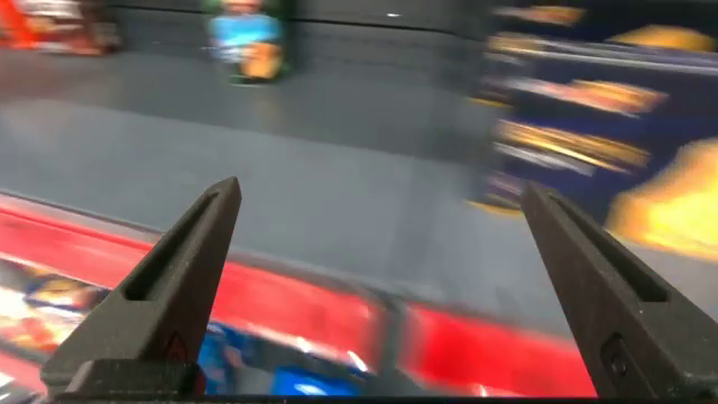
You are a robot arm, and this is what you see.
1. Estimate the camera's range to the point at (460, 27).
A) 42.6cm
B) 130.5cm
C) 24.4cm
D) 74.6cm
A)
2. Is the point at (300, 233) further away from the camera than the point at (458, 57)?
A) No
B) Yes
A)
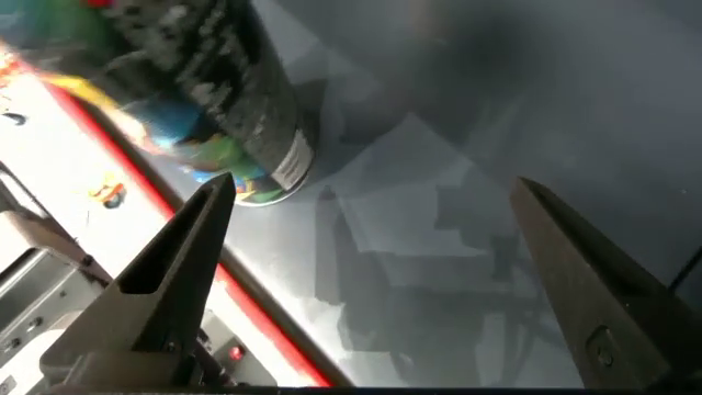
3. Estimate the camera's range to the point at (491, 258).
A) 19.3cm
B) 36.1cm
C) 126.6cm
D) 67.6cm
A)
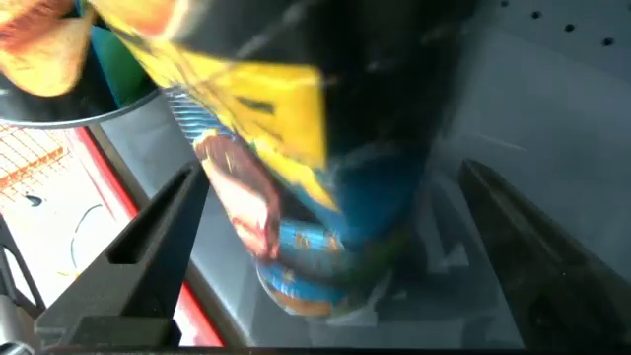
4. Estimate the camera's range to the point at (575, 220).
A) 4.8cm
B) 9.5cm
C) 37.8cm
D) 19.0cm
D)
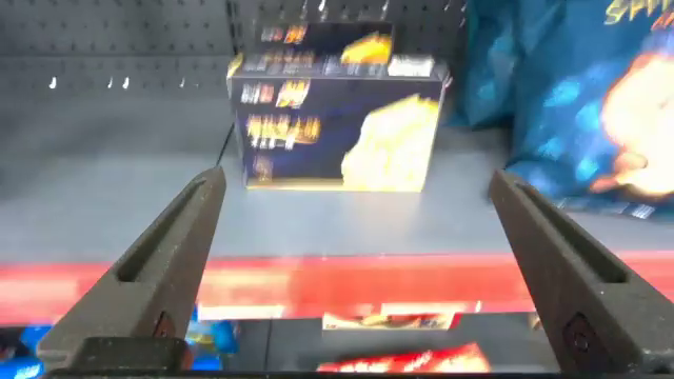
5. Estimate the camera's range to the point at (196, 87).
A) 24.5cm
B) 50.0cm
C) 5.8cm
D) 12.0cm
B)
